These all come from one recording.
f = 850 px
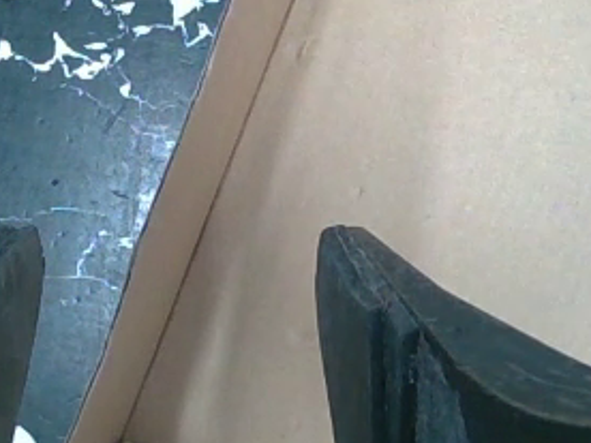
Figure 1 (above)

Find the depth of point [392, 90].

Point [392, 90] sits 9 inches from the camera.

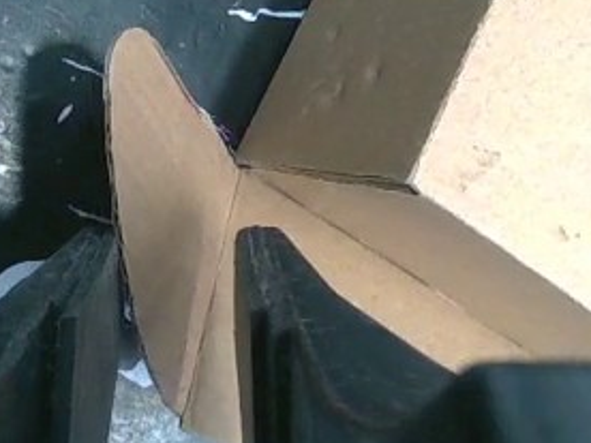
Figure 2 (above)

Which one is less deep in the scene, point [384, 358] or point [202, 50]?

Of point [202, 50] and point [384, 358], the one nearer the lens is point [384, 358].

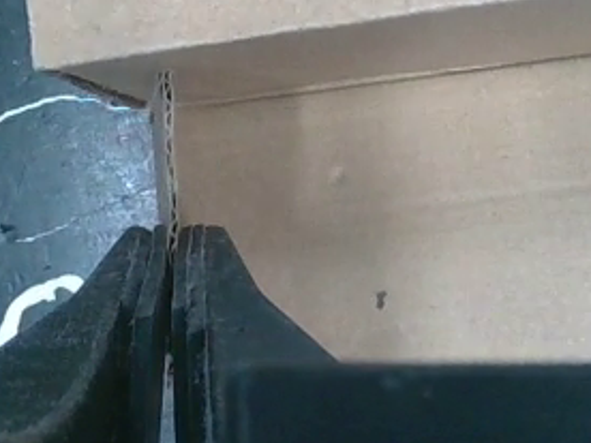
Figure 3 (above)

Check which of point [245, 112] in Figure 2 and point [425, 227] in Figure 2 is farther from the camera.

Of point [245, 112] in Figure 2 and point [425, 227] in Figure 2, the one sitting further away is point [245, 112] in Figure 2.

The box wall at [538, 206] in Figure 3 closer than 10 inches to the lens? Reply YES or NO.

YES

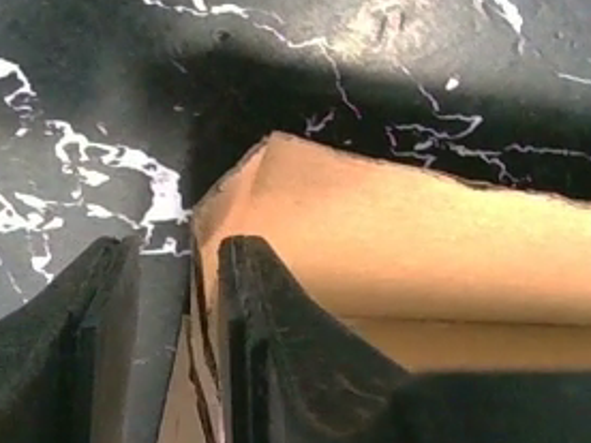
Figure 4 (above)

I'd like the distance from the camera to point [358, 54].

Relative to the camera, point [358, 54] sits at a depth of 7 inches.

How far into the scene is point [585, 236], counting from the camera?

Point [585, 236] appears at a camera distance of 8 inches.

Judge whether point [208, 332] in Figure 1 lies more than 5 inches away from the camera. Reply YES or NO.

YES

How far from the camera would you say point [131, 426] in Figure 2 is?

The picture puts point [131, 426] in Figure 2 at a depth of 7 inches.

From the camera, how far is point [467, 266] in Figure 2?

Relative to the camera, point [467, 266] in Figure 2 sits at a depth of 6 inches.

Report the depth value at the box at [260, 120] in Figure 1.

The distance between the lens and the box at [260, 120] in Figure 1 is 9 inches.

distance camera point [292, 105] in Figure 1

The distance between the lens and point [292, 105] in Figure 1 is 9 inches.

